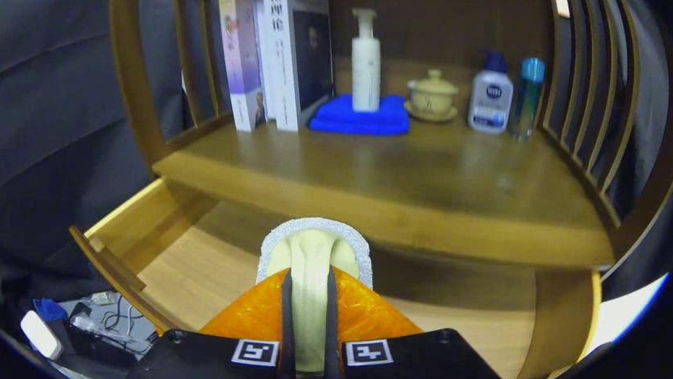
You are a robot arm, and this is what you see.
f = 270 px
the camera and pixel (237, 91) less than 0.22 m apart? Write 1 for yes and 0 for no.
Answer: 0
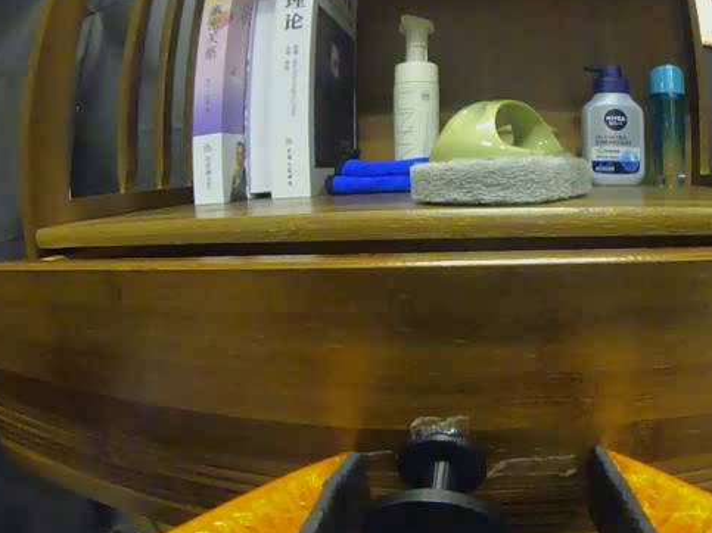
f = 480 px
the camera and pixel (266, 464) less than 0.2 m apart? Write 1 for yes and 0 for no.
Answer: 1
